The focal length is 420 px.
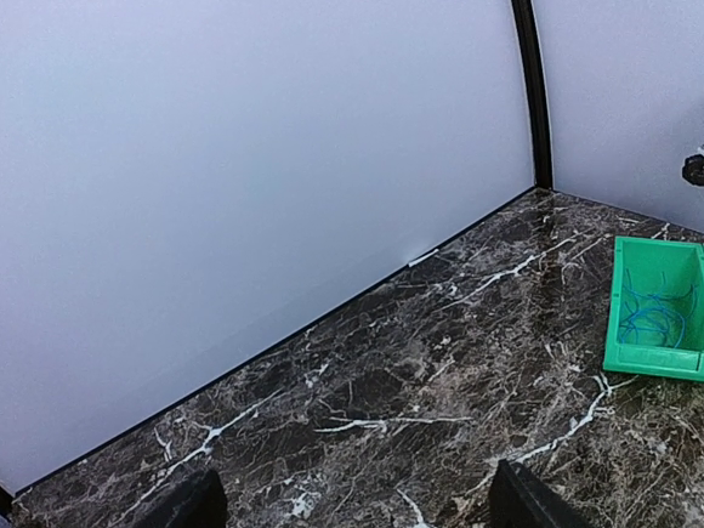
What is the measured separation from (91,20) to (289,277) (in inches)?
17.13

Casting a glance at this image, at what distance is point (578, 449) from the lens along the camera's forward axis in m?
0.324

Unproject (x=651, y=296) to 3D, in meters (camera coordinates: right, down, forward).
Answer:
(0.389, 0.041, 0.444)

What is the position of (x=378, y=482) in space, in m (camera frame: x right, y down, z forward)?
(0.025, 0.208, 0.360)

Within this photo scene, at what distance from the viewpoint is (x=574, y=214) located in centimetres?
67.7

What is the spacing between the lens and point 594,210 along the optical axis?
2.194 ft

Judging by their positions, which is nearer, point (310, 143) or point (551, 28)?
point (310, 143)

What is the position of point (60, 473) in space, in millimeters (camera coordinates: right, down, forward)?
(-413, 295, 435)

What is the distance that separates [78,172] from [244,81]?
230mm

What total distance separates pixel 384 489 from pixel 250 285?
1.082 feet

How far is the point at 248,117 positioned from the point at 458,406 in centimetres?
42.2

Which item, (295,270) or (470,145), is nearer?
(295,270)

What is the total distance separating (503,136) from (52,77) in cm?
75.3

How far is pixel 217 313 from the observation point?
55.1cm

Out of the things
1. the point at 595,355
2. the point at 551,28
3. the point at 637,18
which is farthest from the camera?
the point at 551,28

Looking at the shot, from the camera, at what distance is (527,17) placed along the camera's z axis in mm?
674

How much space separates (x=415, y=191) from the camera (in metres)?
0.678

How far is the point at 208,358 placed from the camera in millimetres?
561

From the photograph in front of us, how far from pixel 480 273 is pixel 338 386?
0.274 metres

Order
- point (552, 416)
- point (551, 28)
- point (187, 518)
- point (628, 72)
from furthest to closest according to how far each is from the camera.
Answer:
point (551, 28), point (628, 72), point (552, 416), point (187, 518)

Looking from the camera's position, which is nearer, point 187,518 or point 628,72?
point 187,518

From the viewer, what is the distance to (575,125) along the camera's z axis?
73.6cm

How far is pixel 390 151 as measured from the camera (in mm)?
626
